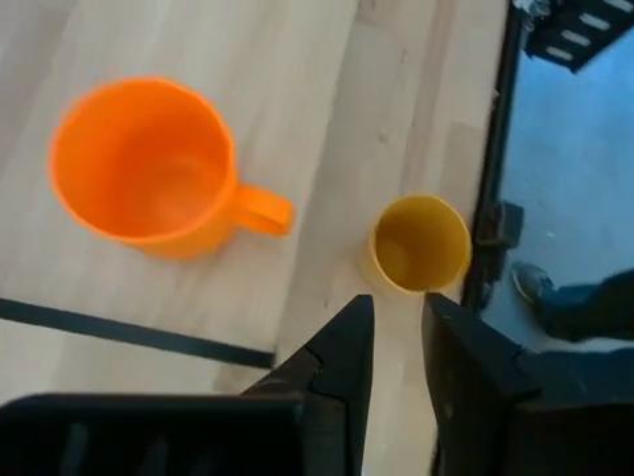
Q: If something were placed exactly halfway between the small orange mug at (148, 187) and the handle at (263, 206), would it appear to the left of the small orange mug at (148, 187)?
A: no
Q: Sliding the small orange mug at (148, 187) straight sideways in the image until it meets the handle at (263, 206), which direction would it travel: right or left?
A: right
